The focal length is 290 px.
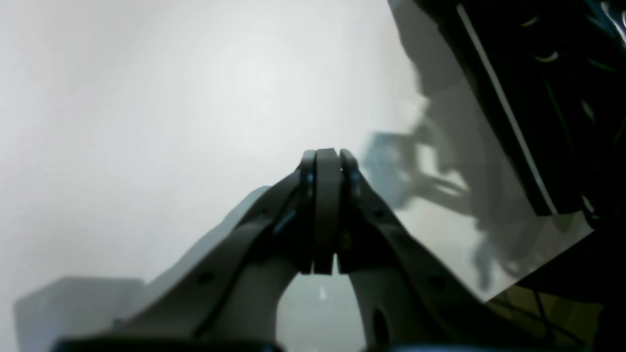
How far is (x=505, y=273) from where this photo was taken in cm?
21.2

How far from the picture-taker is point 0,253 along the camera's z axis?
115 millimetres

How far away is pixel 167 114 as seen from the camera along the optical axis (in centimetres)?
13.6

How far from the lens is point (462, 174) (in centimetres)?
19.7

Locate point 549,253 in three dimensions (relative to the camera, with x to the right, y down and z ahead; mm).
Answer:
(203, 66, 231)

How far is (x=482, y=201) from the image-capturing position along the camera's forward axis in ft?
0.669

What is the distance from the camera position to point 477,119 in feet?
0.665

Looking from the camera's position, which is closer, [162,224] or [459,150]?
[162,224]

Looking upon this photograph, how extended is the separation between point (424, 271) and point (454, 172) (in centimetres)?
15.3

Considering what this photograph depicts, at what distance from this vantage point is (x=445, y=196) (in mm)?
192

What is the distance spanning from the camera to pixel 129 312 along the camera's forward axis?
12.9 centimetres

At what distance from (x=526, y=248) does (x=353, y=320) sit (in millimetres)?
161

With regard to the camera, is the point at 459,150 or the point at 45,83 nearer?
the point at 45,83

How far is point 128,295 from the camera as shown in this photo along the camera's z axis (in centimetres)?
12.9

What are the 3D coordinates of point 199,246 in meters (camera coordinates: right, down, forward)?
(-0.054, 0.034, 0.139)

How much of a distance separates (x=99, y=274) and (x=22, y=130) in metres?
0.065

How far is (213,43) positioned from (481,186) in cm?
19.6

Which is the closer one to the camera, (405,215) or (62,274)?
(62,274)

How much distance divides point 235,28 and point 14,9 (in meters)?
0.084

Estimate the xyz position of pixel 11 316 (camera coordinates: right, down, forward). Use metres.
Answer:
(-0.118, 0.055, 0.115)

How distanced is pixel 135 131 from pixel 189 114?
23 millimetres
